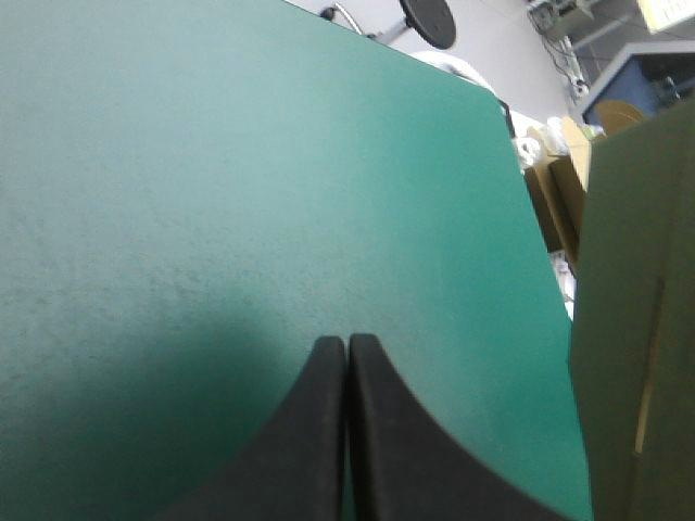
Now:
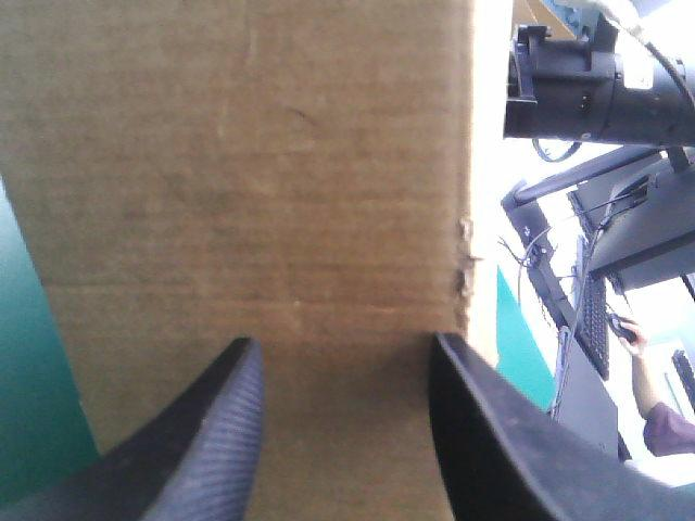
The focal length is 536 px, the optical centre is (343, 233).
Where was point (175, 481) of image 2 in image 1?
on the gripper
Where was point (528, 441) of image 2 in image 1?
on the gripper
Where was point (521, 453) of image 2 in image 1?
on the gripper
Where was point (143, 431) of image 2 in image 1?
on the gripper
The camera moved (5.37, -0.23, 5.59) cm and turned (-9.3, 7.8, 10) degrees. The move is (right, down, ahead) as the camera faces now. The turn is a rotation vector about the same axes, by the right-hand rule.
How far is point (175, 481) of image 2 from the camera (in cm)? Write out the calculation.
Same point in image 1: it moves with the camera, so can't triangulate
Depth ≈ 6.6 cm
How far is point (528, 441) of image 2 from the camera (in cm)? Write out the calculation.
Same point in image 1: it moves with the camera, so can't triangulate
Depth ≈ 7.6 cm
